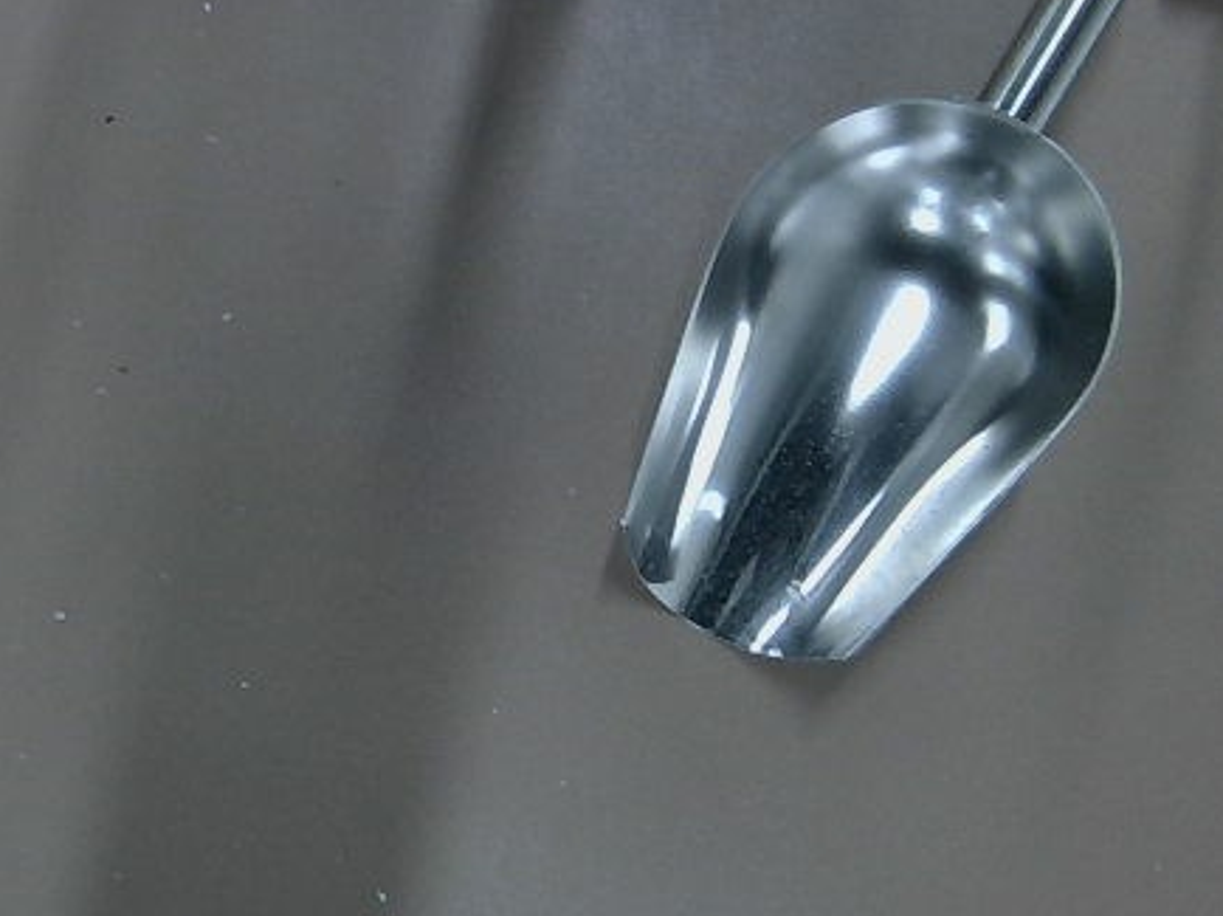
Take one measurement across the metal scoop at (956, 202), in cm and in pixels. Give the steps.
Real span ≈ 8.4 cm
Opposite edges: (852, 116), (1114, 334)
Span in the image = √((1114 - 852)² + (334 - 116)²) = 341 px
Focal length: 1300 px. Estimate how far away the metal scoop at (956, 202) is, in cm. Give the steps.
Depth = focal length · real span / span in the image = 1300 · 8.4 / 341 = 32.0 cm
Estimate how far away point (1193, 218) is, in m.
0.364
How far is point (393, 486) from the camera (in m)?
0.368
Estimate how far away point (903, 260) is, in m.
0.340
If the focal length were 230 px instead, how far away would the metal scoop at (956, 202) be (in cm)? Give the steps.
Depth = focal length · real span / span in the image = 230 · 8.4 / 341 = 5.7 cm
